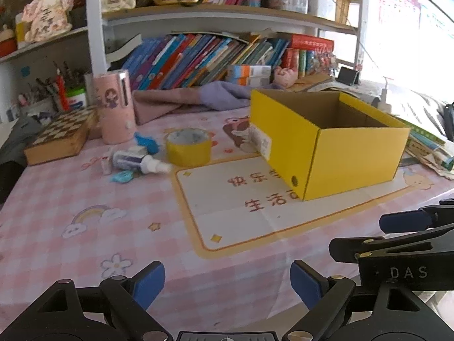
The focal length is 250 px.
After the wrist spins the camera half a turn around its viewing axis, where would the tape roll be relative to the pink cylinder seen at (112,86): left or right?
left
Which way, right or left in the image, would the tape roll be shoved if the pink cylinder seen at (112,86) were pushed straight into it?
right
